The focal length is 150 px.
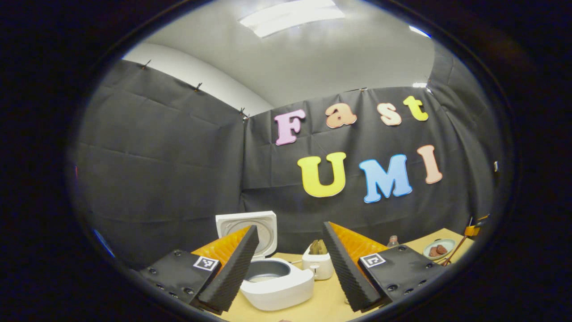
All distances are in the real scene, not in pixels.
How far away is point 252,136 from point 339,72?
2.066 m

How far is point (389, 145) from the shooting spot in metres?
0.798

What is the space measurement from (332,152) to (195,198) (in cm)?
101.7

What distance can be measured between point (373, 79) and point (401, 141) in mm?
2098

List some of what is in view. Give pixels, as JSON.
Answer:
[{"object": "white rice cooker", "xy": [279, 286]}]

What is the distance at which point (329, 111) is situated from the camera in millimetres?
1082

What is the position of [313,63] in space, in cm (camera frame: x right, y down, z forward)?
(43.6, -188.9, 180.7)

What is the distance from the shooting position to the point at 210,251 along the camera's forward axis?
7.9 cm

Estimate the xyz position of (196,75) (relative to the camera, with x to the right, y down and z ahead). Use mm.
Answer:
(-1340, -1472, 1406)

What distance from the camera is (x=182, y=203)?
0.694 m

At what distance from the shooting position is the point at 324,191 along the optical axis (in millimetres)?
908

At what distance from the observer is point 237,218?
48.3 centimetres

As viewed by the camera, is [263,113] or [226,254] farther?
[263,113]

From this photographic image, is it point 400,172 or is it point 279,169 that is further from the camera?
point 279,169

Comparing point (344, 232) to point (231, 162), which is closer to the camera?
point (344, 232)

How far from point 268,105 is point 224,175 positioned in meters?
2.572

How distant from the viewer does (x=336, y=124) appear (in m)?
1.017

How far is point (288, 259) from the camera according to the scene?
0.753 meters
